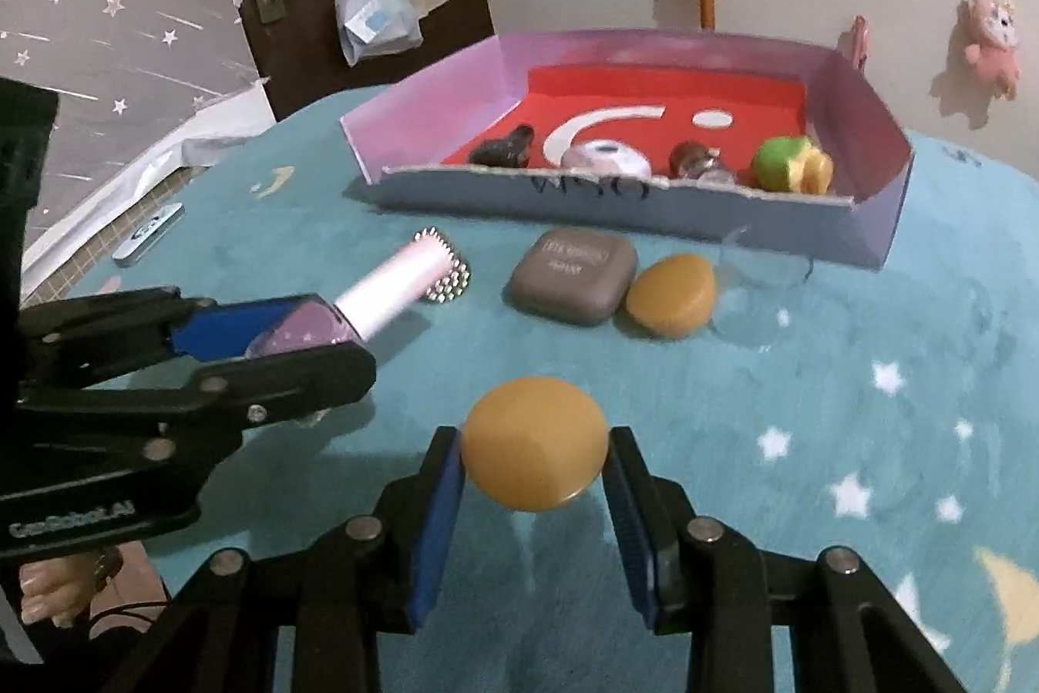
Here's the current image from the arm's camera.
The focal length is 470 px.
Which way in the image would the orange round puff need to slide to cover the nail polish bottle at [346, 322], left or right?
(a) left
(b) right
-> (a) left
Would a gripper moving from the nail polish bottle at [346, 322] to the orange round puff need to go leftward in the frame?
(a) yes
(b) no
-> (b) no
